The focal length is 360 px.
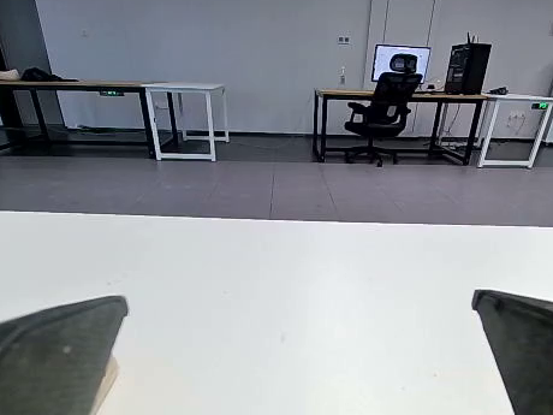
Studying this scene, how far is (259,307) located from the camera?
0.835 ft

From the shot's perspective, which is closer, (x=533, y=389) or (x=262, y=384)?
(x=533, y=389)

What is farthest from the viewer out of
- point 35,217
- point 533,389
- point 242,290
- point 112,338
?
point 35,217

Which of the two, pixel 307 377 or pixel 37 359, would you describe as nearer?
pixel 37 359

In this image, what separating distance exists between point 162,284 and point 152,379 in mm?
97

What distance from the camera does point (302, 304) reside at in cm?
25.5

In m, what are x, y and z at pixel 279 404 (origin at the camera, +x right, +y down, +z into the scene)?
(0.001, 0.102, 0.178)

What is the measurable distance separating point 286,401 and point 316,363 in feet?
0.101

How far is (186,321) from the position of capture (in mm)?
241

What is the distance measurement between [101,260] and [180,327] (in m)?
0.126

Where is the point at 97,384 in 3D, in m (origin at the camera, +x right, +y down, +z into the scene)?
(-0.043, 0.043, 0.088)

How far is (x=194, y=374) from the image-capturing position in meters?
0.198

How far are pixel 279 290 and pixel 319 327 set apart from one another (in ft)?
0.168

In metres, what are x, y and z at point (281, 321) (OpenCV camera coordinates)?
(0.003, 0.077, 0.238)

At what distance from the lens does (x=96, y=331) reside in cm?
8.6

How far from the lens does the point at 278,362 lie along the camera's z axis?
0.672 ft

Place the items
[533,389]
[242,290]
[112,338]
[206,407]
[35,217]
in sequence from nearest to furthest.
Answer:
[533,389] < [112,338] < [206,407] < [242,290] < [35,217]

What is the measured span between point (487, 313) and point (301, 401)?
128 millimetres

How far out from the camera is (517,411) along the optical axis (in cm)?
7.2

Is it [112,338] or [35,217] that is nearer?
[112,338]

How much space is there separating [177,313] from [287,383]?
0.097m

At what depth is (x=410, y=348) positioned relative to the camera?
209mm

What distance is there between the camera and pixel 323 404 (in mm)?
177
